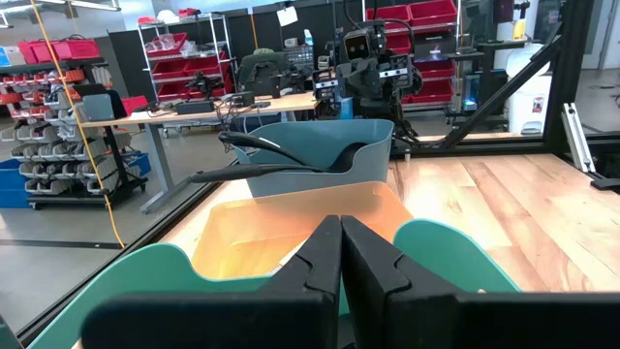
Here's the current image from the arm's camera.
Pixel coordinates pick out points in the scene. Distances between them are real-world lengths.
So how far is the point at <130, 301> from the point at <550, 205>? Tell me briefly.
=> I'd say 59.5 cm.
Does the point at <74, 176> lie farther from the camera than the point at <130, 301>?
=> Yep
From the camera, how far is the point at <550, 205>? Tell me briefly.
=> The camera is 48.3 cm from the point at <550, 205>.
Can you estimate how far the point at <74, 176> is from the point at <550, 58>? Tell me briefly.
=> About 314.8 cm apart.
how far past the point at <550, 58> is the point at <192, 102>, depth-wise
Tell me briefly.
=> About 164.5 cm.
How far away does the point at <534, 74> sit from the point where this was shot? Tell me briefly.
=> 64.1 cm.
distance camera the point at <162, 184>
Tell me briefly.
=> Depth: 285.9 cm.
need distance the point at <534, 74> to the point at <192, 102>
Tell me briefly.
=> It's about 212.8 cm.
